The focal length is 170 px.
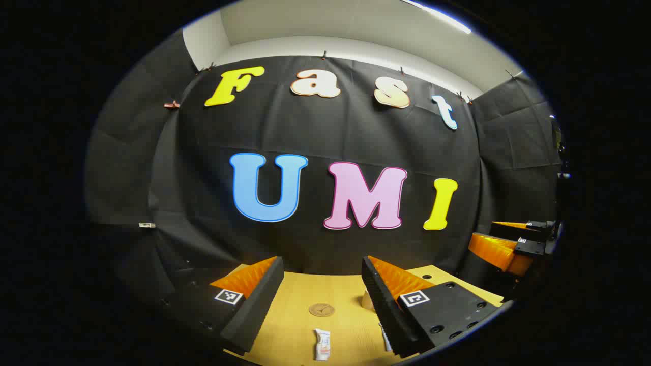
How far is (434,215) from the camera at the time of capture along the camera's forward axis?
2.240ft

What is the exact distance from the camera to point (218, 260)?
0.606 meters

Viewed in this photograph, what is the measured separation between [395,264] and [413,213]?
0.315m

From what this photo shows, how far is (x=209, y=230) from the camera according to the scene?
1.993 feet

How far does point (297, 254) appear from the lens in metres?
0.681

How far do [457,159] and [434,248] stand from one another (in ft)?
1.891

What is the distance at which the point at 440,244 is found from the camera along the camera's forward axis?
0.692 metres

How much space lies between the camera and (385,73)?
0.685 metres

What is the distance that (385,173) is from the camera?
2.219ft

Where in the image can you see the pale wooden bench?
(350, 325)

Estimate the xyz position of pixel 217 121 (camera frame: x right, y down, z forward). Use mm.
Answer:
(-553, -387, 630)

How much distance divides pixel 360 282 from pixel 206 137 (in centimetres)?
109.9

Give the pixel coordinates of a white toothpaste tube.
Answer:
[323, 344]

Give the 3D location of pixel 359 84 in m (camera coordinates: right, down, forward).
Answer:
(0.177, -0.613, 0.679)

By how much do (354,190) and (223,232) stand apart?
25.10 inches

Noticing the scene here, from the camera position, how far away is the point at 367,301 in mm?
424
